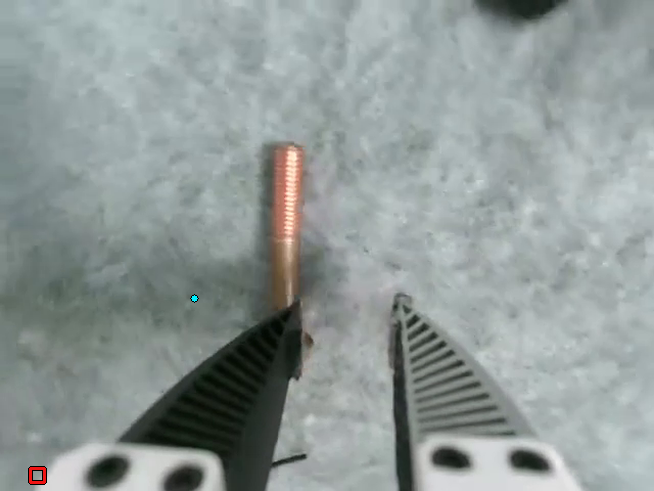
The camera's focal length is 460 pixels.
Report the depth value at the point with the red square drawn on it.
The camera is 0.209 metres from the point with the red square drawn on it.
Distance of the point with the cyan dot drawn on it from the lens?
The point with the cyan dot drawn on it sits about 0.166 metres away.
